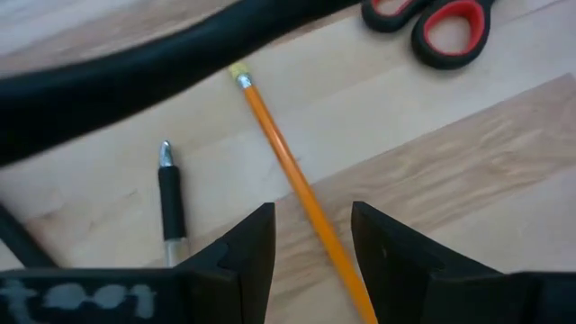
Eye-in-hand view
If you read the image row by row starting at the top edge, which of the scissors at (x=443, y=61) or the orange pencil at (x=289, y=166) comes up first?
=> the scissors
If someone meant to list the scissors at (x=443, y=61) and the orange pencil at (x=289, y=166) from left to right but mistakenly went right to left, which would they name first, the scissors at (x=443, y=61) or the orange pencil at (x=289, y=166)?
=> the scissors
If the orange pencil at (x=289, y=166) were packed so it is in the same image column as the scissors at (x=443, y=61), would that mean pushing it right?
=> yes
